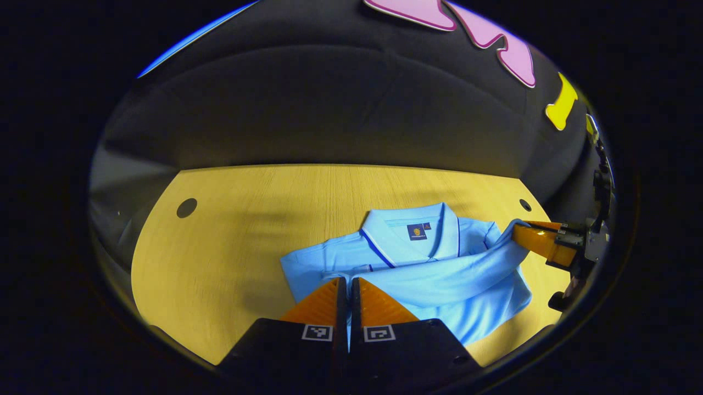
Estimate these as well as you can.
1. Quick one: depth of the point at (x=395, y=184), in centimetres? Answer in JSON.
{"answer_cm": 34.2}
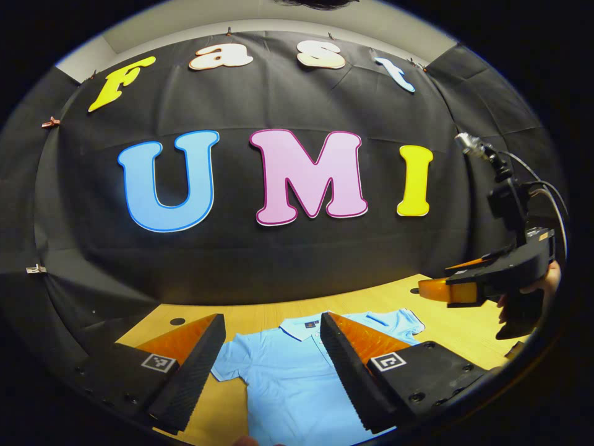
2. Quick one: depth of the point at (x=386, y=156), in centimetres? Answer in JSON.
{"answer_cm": 61.9}
